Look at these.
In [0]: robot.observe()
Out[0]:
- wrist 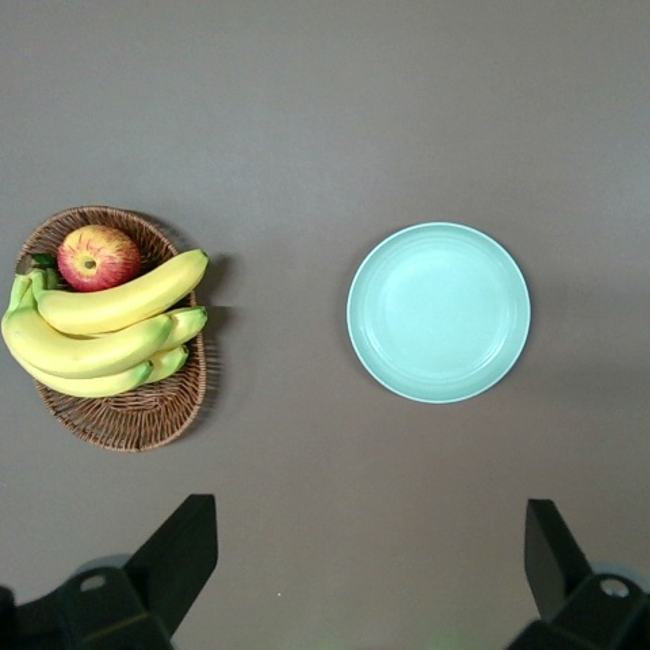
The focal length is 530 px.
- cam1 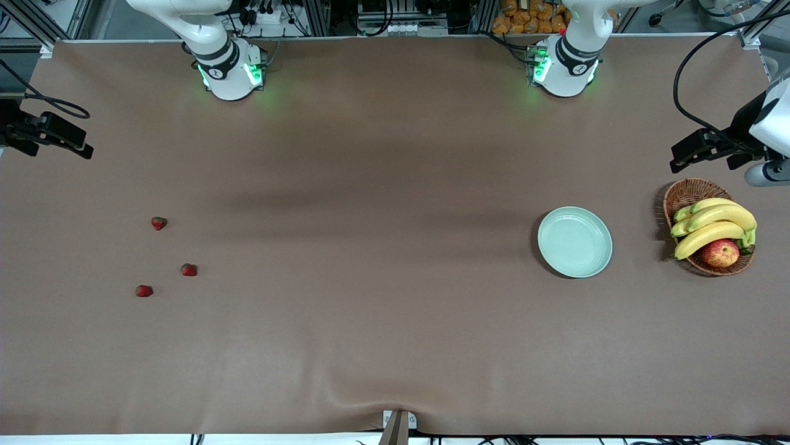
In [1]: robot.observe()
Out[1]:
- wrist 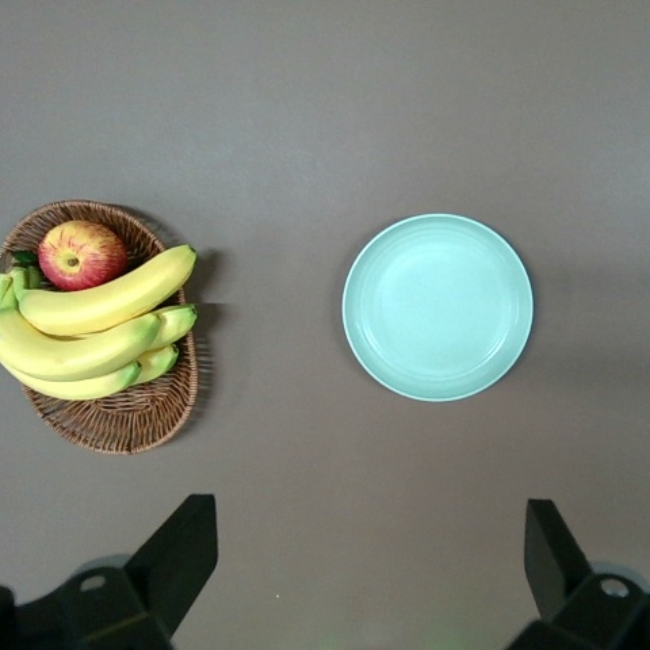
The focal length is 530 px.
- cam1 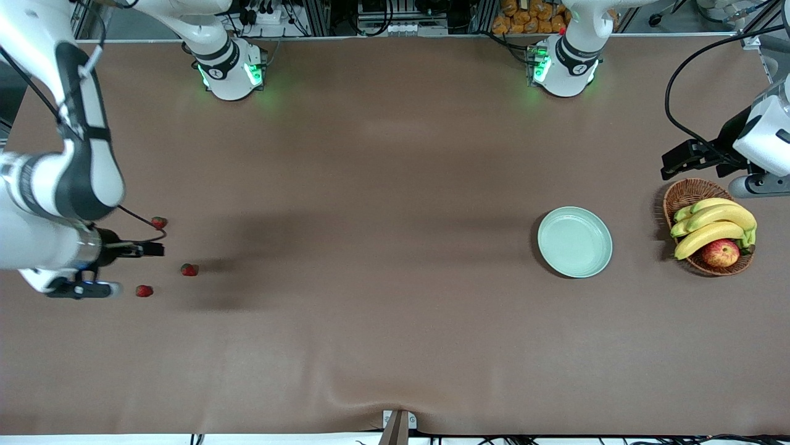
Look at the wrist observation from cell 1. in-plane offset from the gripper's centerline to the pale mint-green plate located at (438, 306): 4.5cm right and 5.3cm up
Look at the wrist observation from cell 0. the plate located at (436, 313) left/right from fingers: 4.5cm right
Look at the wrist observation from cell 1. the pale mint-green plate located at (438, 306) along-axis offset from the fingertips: 41.1cm
